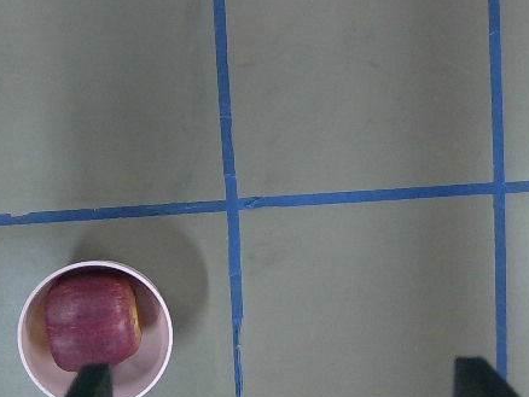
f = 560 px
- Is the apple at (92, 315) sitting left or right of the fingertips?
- Left.
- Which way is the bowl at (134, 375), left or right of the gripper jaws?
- Left.
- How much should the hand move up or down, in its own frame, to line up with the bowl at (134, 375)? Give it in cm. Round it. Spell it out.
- Down fourteen centimetres.
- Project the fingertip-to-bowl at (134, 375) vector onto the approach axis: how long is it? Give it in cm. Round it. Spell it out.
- Twenty-nine centimetres.
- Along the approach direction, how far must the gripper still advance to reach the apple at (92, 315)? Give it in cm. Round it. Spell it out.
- Twenty-eight centimetres.
